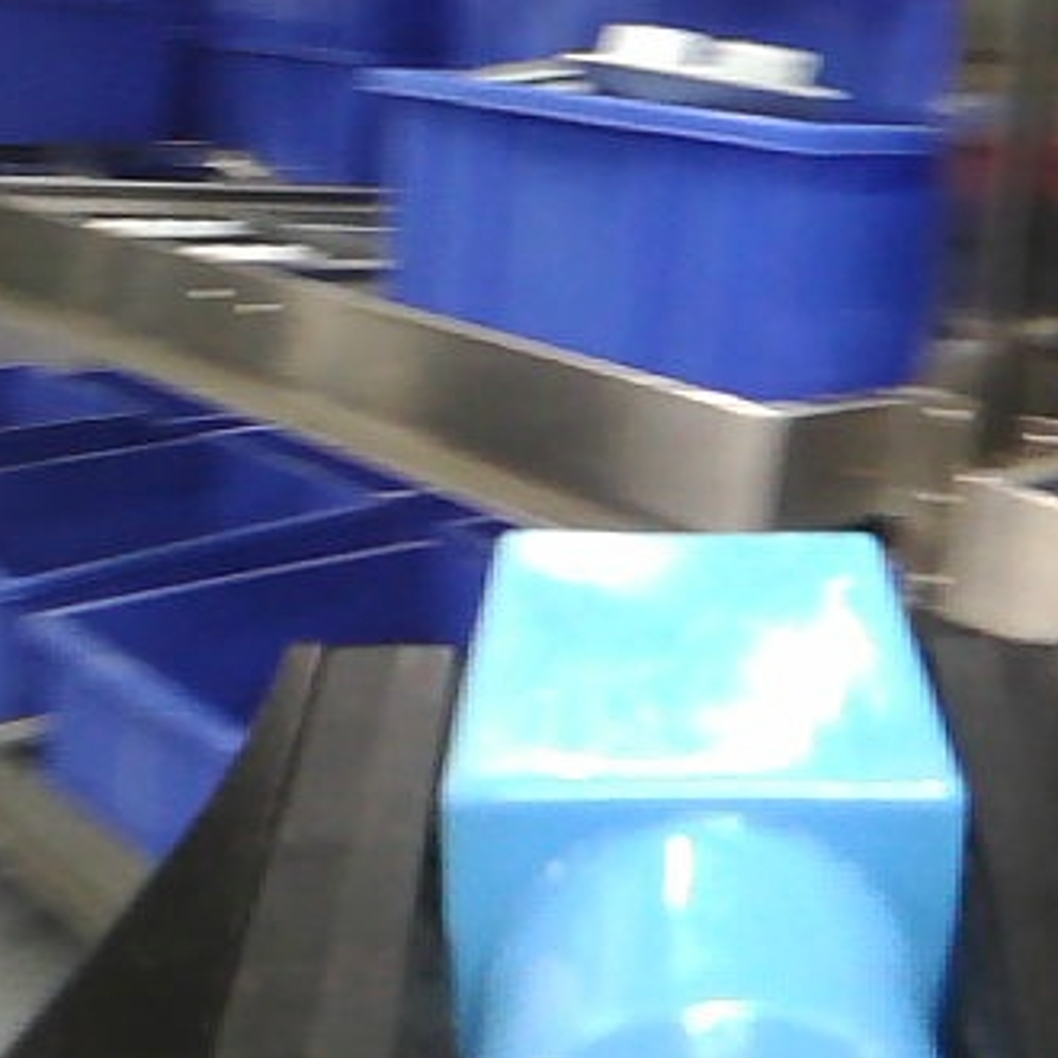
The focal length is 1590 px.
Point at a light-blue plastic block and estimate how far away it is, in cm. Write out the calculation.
Pixel: (703, 687)
Edges: (440, 841), (966, 841)
Apparent size = 966 − 440 = 526 px
Physical size ≈ 3.1 cm
Depth = focal length × physical size ÷ apparent size = 1590 × 3.1 ÷ 526 = 9.4 cm
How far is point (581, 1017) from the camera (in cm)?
8.1
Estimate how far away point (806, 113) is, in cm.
95.2
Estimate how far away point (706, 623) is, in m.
0.109
